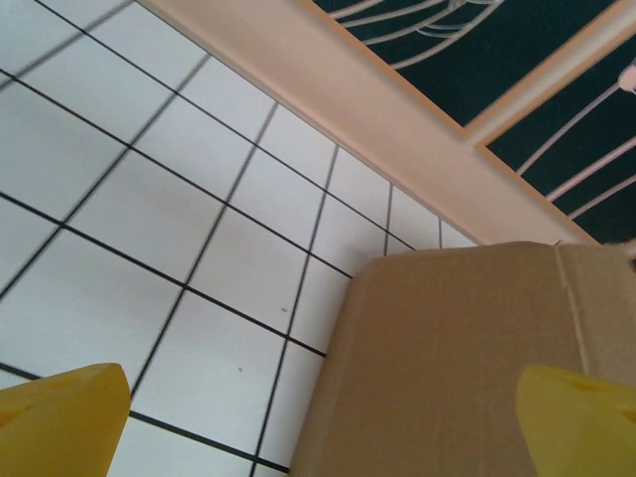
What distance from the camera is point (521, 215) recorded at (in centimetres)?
62.5

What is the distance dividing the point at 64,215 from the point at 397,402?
280 mm

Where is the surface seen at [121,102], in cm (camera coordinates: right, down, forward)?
(-18.5, -13.1, 37.1)

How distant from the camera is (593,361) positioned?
236 millimetres

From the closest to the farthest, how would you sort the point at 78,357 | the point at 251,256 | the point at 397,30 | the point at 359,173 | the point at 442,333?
the point at 78,357, the point at 442,333, the point at 251,256, the point at 397,30, the point at 359,173

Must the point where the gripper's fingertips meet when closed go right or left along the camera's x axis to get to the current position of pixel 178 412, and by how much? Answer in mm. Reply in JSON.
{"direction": "left", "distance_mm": 97}

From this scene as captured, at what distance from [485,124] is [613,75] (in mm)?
144

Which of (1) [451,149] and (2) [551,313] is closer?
(2) [551,313]

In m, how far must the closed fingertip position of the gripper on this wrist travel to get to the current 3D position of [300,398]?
0.256

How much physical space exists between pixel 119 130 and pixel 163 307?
173 millimetres

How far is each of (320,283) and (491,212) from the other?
0.370 metres

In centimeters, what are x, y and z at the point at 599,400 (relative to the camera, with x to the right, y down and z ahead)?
(5.3, 3.0, 7.2)

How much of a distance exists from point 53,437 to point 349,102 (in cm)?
52.8

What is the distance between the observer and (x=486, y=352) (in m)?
0.272

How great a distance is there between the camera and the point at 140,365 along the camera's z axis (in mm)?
272

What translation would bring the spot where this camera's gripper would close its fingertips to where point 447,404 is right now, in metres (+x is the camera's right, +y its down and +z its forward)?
(0.085, 0.074, 0.164)

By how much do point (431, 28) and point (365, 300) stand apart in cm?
32.9

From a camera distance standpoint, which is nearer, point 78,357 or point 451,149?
point 78,357

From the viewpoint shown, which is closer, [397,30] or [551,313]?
[551,313]

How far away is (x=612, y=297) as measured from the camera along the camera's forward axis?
0.269 meters

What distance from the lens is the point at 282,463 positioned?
0.295 metres

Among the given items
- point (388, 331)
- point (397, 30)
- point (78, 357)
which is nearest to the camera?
point (78, 357)

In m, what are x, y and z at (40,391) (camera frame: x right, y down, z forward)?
(-0.054, 0.029, 0.076)

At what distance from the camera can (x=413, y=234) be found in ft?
1.790

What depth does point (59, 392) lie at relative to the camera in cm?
7.5

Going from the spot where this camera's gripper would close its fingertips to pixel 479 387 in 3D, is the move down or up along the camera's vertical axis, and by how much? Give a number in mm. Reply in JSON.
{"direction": "down", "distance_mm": 62}

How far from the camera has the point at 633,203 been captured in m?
0.575
